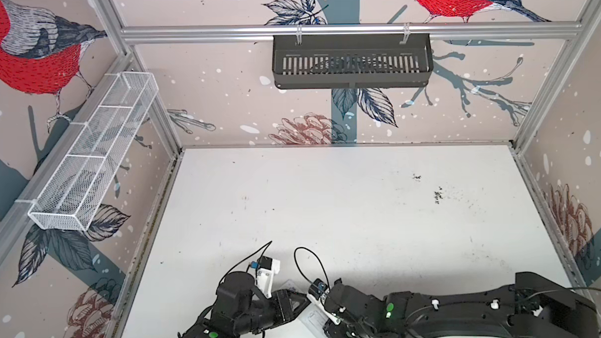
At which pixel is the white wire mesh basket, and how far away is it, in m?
(71, 193), 0.729 m
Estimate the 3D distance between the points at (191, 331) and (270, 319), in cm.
15.9
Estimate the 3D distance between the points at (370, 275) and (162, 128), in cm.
84.1
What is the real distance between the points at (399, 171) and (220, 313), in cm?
71.8
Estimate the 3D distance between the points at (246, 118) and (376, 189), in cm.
49.6
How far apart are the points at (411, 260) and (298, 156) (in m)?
0.518
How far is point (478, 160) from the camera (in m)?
1.205
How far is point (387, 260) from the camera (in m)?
0.973
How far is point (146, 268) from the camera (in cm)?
97.4
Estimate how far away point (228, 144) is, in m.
1.305
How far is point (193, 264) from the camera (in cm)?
97.4
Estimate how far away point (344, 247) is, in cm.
99.2
